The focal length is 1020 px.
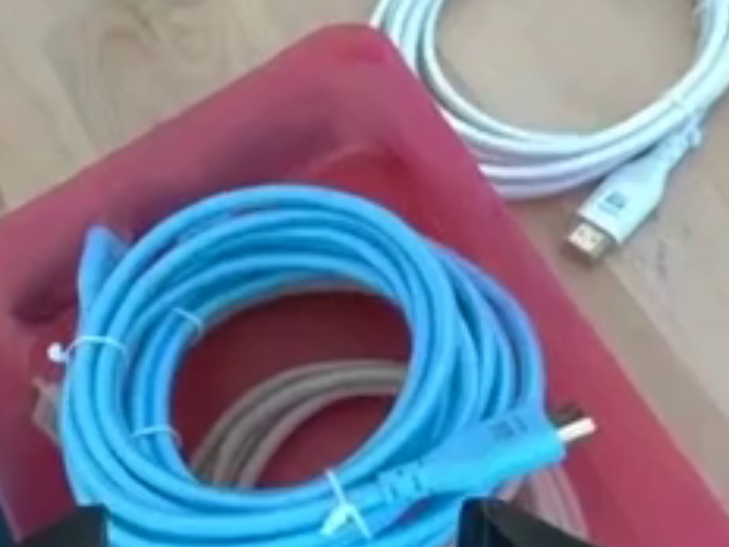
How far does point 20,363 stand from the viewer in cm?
38.0

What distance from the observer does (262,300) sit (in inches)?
15.27

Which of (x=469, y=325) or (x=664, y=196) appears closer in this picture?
(x=469, y=325)

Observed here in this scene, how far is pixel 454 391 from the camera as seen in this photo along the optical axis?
294 mm

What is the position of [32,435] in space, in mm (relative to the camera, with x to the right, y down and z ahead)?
(-124, 60, 363)

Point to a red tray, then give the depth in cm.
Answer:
(655, 495), 35.3 cm

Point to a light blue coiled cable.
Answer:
(306, 394)

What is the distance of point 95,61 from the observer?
0.45m

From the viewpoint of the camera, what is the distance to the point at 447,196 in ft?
1.26

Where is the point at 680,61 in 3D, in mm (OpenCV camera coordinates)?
(115, -78, 417)

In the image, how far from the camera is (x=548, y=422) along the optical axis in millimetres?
290

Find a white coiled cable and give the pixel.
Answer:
[589,14]

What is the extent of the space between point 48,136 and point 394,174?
6.09 inches

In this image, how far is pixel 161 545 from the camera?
0.28m

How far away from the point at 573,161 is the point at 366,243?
103 mm

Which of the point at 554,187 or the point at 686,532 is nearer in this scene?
the point at 686,532

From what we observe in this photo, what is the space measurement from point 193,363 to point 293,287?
56 millimetres

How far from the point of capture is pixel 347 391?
364 mm

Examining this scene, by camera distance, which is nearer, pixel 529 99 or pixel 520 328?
pixel 520 328

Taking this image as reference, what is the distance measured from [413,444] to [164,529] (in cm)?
7.3
